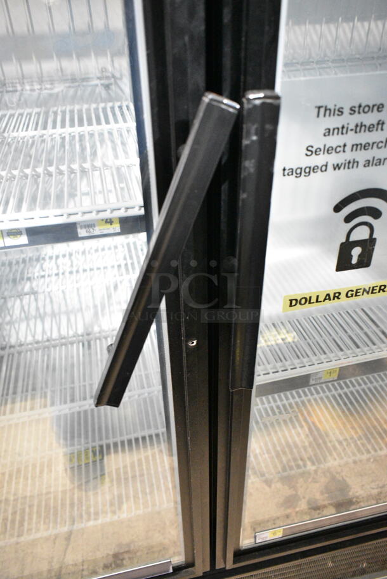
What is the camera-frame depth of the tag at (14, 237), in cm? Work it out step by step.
Opposite edges: (2, 239), (27, 237)
Physical size across the line of sight ≈ 3.1 cm
Size in pixels = √((27 - 2)² + (239 - 237)²) = 25 px
Focal length ≈ 430 px
Distance = focal length · physical size / size in pixels = 430 · 3.1 / 25 = 53.3 cm
